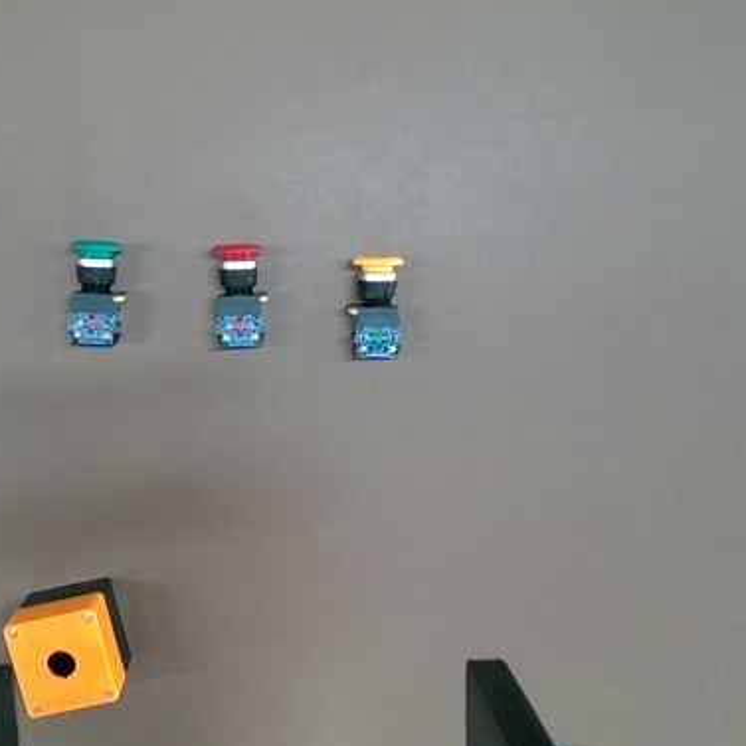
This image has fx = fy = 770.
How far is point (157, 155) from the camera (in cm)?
57.9
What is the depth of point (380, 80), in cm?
57.5
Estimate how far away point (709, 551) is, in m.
0.646
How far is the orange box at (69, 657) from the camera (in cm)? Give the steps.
Actual size ≈ 9.7 cm
Edge pixels: (54, 588), (81, 707)
Apparent size = √((81 - 54)² + (707 - 588)²) = 122 px
Distance from the camera = focal length × actual size / apparent size = 770 × 9.7 / 122 = 61.2 cm
